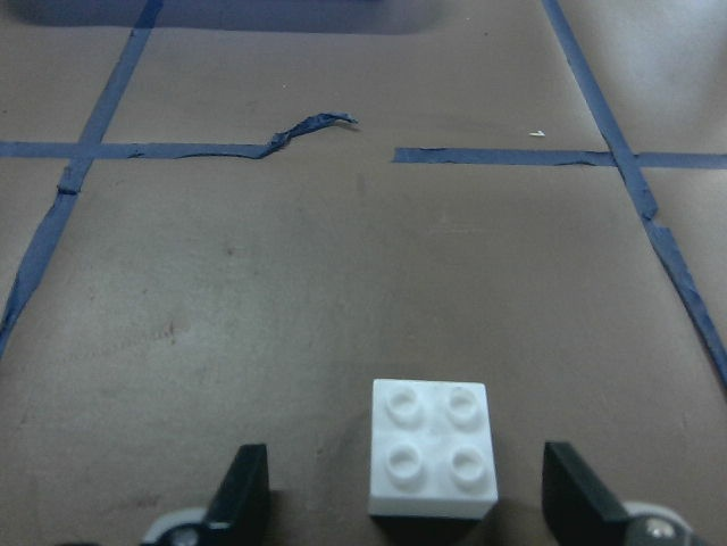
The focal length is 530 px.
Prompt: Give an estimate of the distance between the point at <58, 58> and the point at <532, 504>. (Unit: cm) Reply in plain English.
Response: They're about 30.0 cm apart.

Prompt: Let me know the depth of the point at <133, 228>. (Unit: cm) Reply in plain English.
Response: 20.6 cm, roughly.

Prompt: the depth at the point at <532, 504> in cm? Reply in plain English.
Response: Somewhere near 14.9 cm.

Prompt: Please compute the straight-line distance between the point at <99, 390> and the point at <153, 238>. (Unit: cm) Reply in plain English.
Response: roughly 6.3 cm

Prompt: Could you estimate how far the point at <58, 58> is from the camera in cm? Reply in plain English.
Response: 27.4 cm.

